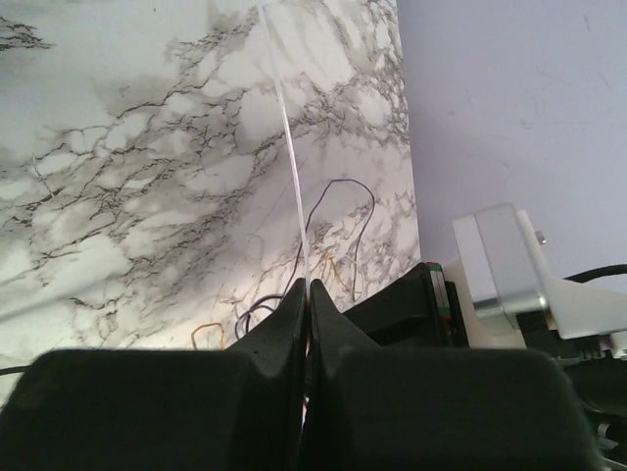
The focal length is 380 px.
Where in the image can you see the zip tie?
(294, 167)

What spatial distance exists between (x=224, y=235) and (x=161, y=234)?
0.189ft

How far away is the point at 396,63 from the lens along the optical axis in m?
0.61

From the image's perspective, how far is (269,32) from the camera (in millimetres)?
348

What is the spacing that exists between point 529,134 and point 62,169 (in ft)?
2.24

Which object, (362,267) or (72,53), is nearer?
(72,53)

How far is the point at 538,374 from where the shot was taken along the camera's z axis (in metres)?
0.03

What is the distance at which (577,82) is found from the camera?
1.939 ft

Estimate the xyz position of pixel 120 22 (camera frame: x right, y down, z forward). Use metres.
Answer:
(-0.117, -0.130, 0.230)

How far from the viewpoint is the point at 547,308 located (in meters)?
0.13

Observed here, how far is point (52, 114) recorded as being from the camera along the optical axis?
0.20 meters

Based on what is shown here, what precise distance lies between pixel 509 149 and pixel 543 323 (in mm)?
630

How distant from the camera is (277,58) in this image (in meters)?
0.36

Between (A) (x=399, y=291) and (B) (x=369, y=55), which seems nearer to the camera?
(A) (x=399, y=291)

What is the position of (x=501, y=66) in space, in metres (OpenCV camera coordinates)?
(0.313, -0.284, 0.634)

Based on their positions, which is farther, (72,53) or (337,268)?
(337,268)

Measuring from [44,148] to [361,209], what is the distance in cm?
37.4

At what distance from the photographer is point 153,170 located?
0.821 ft
